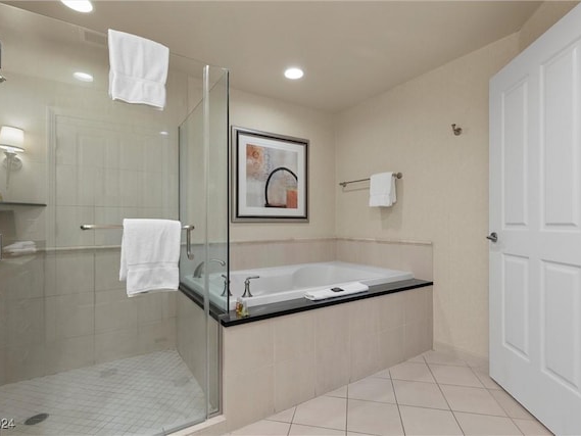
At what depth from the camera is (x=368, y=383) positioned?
6.40 feet

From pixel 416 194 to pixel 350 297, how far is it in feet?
4.06

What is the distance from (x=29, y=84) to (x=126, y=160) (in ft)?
1.68

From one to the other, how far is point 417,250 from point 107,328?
237cm

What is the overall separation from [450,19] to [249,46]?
4.37ft

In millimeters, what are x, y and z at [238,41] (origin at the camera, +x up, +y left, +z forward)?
(1246, 370, 2059)

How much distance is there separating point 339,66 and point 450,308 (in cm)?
215

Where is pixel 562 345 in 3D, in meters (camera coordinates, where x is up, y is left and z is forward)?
(-0.61, -1.29, 1.43)

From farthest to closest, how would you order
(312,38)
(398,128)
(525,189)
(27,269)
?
(398,128)
(312,38)
(525,189)
(27,269)

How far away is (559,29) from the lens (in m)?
1.46

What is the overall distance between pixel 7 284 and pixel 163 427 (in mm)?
985

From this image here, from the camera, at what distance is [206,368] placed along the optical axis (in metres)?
1.55

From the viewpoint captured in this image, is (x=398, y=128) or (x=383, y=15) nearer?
(x=383, y=15)

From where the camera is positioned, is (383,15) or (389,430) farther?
(383,15)

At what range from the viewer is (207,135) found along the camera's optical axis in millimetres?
1631

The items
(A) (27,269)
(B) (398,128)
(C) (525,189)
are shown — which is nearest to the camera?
(A) (27,269)

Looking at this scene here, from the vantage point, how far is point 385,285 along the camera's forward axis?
231cm

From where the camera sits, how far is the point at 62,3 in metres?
1.65

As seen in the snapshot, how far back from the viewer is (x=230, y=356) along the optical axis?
1.48m

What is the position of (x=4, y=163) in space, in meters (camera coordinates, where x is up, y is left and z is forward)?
(0.24, 1.26, 1.26)

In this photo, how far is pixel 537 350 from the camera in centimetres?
158

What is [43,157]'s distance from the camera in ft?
4.61
